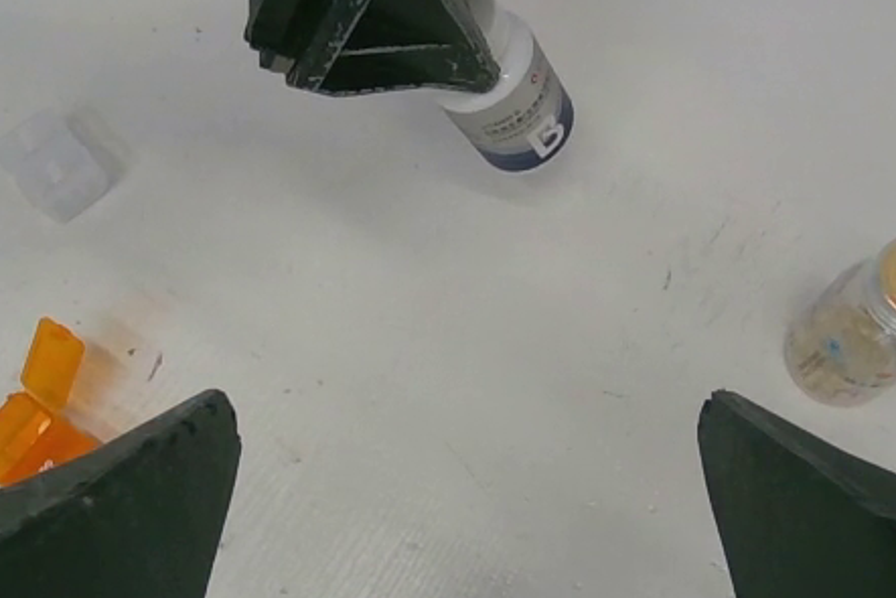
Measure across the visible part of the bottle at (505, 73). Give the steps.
True size ≈ 4.8 cm
Endpoints: (452, 120), (538, 46)
Size in the image = √((538 - 452)² + (120 - 46)²) = 113 px
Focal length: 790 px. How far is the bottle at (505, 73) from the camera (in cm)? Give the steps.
Distance from the camera = focal length × true size / size in the image = 790 × 4.8 / 113 = 33.6 cm
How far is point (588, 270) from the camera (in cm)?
40.9
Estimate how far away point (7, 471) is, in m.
0.363
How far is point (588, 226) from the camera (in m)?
0.419
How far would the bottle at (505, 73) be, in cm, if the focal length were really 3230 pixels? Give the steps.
Distance from the camera = focal length × true size / size in the image = 3230 × 4.8 / 113 = 137.2 cm
